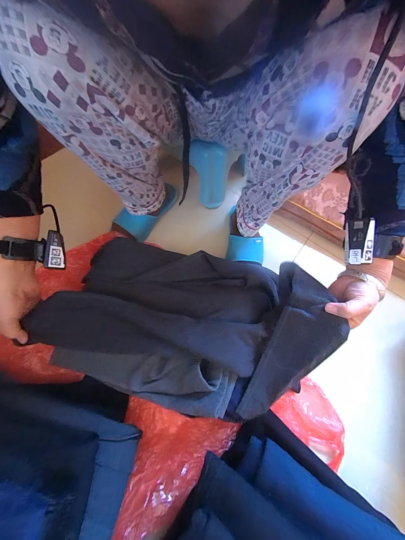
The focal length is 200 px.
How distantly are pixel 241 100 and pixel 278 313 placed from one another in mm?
342

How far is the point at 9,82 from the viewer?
0.201 m

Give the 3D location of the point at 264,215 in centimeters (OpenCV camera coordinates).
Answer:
(12.3, -10.9, 39.1)

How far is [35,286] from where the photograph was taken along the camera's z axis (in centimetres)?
36.1

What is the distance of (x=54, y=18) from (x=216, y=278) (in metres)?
0.353

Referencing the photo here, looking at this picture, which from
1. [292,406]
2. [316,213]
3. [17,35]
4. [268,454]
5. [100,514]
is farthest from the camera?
[316,213]

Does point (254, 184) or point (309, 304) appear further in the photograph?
point (254, 184)

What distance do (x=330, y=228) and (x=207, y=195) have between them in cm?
36.7

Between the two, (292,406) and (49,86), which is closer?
(49,86)

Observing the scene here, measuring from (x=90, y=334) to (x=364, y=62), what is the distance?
472mm

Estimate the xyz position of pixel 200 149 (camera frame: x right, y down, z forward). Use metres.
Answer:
(-0.005, -0.305, 0.498)

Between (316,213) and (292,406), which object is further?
(316,213)

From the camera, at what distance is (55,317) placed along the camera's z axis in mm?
354

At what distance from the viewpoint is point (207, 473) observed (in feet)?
1.017

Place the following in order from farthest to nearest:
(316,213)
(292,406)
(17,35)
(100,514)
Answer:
(316,213) → (292,406) → (100,514) → (17,35)

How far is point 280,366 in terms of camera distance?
317 millimetres

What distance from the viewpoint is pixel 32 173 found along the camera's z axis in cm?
31.4

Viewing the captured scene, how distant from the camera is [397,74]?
0.171m

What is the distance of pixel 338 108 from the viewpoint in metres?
0.188

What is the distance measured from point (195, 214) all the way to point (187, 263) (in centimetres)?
27.1

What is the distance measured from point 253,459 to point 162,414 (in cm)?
18.9

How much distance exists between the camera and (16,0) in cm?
15.7

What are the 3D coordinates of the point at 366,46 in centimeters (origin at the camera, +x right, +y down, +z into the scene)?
(13.2, -18.0, 15.9)
